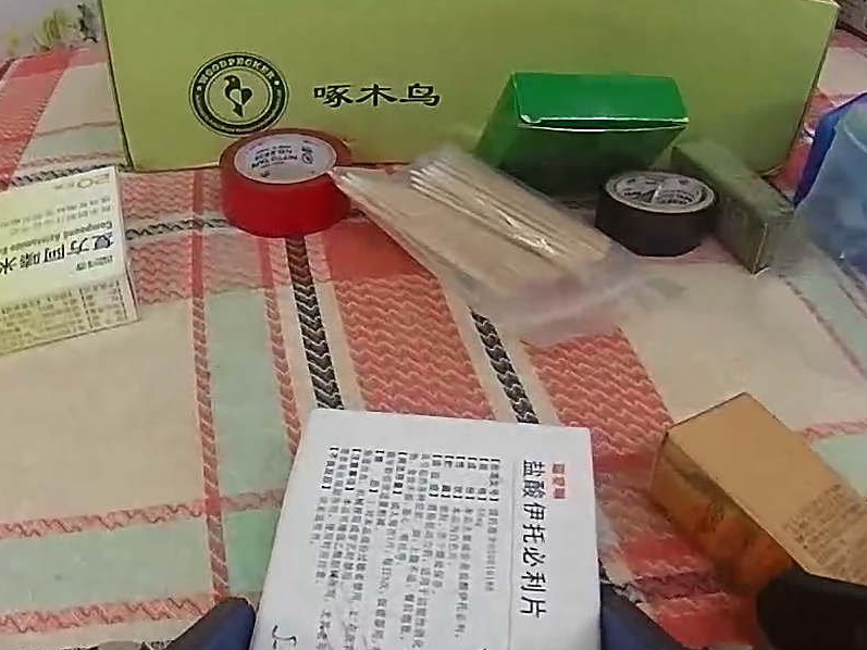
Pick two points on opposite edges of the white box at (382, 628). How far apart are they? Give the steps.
Actual size ≈ 6.2 cm
Opposite edges: (256, 628), (599, 628)
Apparent size = 599 - 256 = 343 px
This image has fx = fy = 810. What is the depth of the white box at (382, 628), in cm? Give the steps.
Depth = focal length * actual size / apparent size = 810 * 6.2 / 343 = 14.6 cm
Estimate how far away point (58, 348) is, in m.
0.23
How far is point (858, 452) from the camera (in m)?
0.21
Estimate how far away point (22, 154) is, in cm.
30.3
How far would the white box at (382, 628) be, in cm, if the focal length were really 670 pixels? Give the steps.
Depth = focal length * actual size / apparent size = 670 * 6.2 / 343 = 12.1 cm
